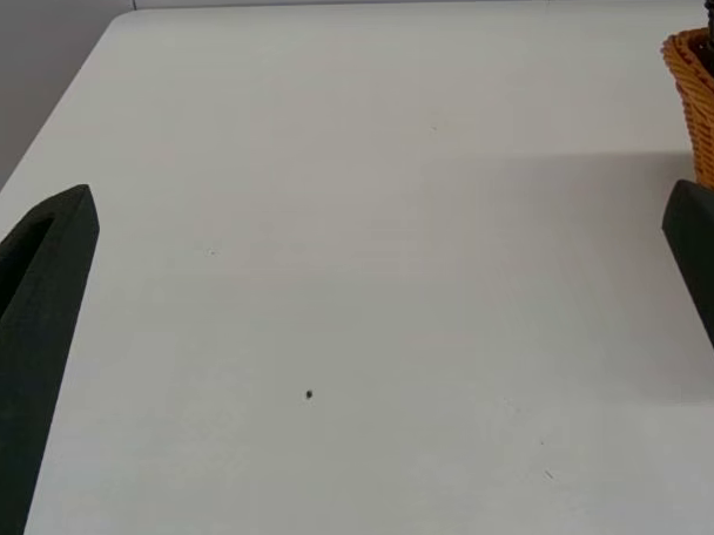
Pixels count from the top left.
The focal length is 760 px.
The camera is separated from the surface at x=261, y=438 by 13.8 inches.
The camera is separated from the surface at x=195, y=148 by 21.1 inches.
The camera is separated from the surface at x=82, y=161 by 20.7 inches.
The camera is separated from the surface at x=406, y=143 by 20.9 inches.
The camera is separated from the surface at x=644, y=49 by 25.0 inches.
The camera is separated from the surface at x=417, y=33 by 26.3 inches.
